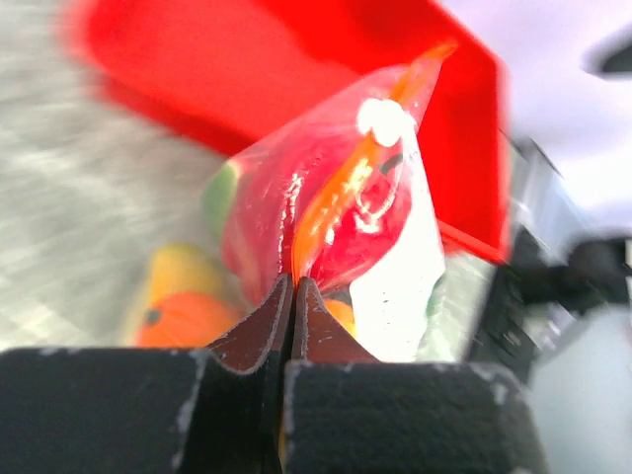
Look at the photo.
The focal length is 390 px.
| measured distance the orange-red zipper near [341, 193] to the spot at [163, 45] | 10.7 inches |
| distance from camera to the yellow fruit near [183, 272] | 12.0 inches |
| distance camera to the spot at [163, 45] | 13.1 inches |
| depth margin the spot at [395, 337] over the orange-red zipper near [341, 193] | 1.2 inches |
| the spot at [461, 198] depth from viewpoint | 19.1 inches |
